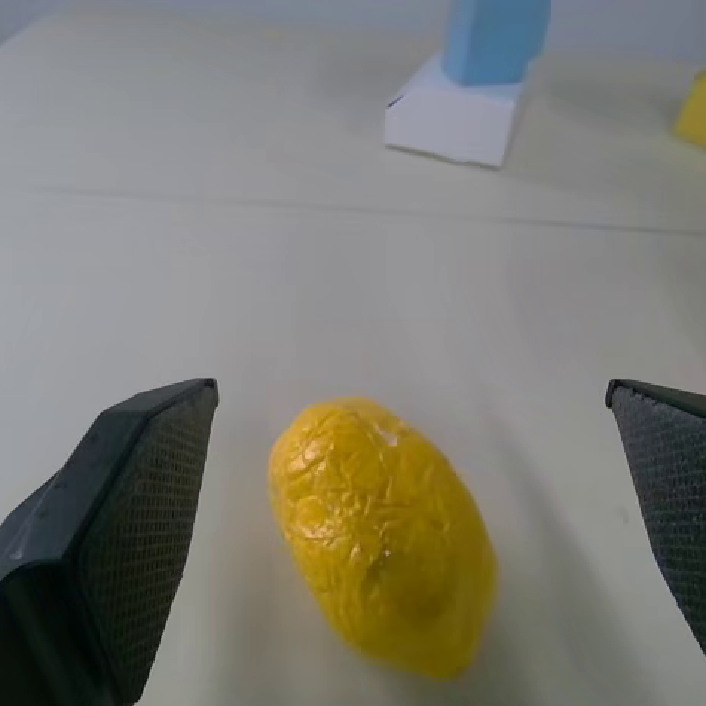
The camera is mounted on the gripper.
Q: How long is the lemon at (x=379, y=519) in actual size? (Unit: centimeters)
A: 7.1 cm
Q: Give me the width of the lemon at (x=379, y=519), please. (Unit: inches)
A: 1.8 in
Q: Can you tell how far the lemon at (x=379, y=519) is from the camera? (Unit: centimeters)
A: 13.2 cm
